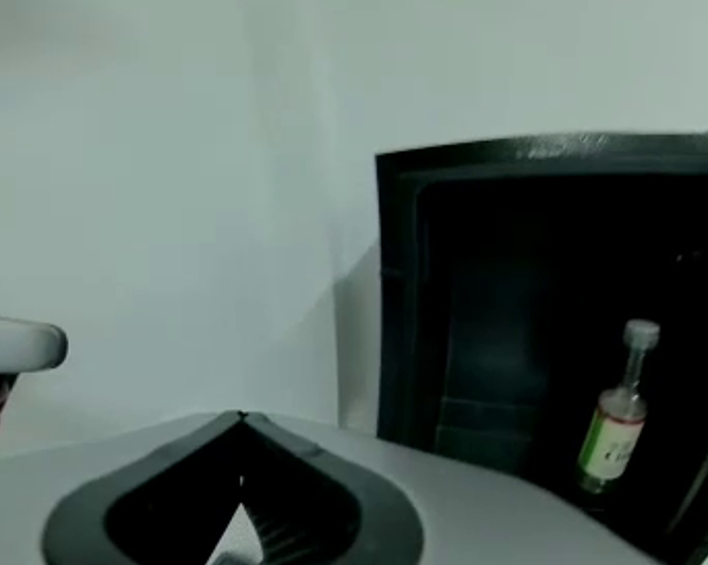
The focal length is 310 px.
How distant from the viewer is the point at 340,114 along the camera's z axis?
1.993 feet

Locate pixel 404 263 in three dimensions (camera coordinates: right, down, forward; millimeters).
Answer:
(47, -17, 302)

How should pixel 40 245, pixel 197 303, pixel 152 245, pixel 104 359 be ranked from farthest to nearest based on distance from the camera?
1. pixel 197 303
2. pixel 152 245
3. pixel 104 359
4. pixel 40 245

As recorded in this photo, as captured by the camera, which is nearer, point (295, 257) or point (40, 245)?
point (40, 245)

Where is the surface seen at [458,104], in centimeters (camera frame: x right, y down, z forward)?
(20.8, -31.8, 54.7)

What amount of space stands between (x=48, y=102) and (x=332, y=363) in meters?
0.695

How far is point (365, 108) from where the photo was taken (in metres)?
0.594

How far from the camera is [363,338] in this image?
71.7 cm

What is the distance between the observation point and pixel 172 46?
0.400 m

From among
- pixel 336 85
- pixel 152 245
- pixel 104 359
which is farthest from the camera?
pixel 336 85

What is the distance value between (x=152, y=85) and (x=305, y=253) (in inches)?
17.15

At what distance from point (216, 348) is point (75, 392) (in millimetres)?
275

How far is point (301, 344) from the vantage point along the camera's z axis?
0.703 m

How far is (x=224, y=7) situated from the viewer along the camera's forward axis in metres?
0.508

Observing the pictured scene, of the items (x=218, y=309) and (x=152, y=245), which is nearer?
(x=152, y=245)

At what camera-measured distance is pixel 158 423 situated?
42.6cm

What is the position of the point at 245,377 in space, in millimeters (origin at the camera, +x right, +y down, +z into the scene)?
(-225, 210, 635)

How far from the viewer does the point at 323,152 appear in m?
0.611

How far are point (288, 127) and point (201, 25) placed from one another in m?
0.279

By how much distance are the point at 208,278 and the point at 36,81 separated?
0.416m

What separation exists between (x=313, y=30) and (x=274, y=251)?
1.627 ft

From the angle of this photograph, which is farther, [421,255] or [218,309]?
[218,309]

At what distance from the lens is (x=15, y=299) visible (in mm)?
220
